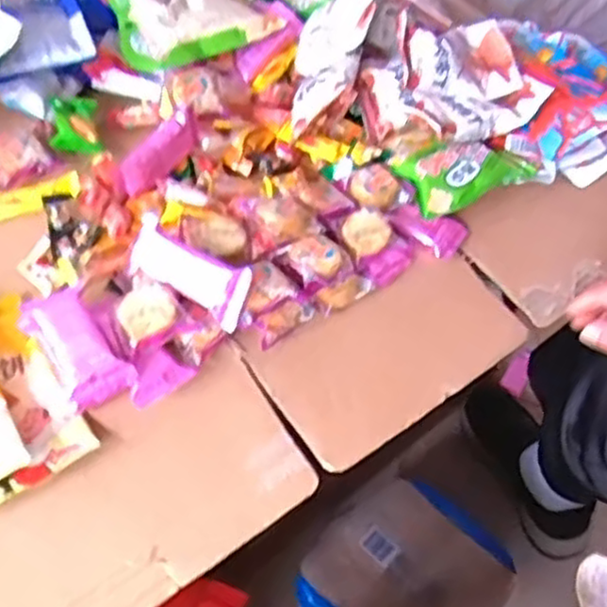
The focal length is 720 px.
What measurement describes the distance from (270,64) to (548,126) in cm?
28.5

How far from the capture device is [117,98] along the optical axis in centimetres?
72.6

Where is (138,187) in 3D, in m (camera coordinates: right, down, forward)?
(-0.134, -0.095, 0.624)

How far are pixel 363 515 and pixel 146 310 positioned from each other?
1.328 ft

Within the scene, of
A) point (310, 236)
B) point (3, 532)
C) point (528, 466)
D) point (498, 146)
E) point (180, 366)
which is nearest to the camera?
point (3, 532)

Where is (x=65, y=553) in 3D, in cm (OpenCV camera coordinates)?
(-15.2, 16.3, 48.1)

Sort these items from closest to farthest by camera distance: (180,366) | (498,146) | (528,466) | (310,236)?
(180,366) < (310,236) < (498,146) < (528,466)

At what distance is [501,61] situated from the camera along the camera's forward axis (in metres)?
0.685

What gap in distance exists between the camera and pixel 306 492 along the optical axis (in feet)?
1.708

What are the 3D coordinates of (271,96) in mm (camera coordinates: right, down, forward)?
(-27, -198, 716)

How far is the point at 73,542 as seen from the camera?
1.588 ft

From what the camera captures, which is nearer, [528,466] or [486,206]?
[486,206]

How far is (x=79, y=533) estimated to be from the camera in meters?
0.487

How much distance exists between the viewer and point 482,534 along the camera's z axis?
0.785 metres

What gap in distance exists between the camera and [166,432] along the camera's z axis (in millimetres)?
525

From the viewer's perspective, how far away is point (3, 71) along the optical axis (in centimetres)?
66.8

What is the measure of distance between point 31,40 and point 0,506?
41.9 centimetres

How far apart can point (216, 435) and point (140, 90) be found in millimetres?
362

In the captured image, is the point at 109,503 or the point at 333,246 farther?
the point at 333,246

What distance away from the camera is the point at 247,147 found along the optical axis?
0.686 meters

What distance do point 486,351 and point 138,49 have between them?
423mm

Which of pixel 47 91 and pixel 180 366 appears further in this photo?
pixel 47 91

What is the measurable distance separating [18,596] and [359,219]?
36.1 cm
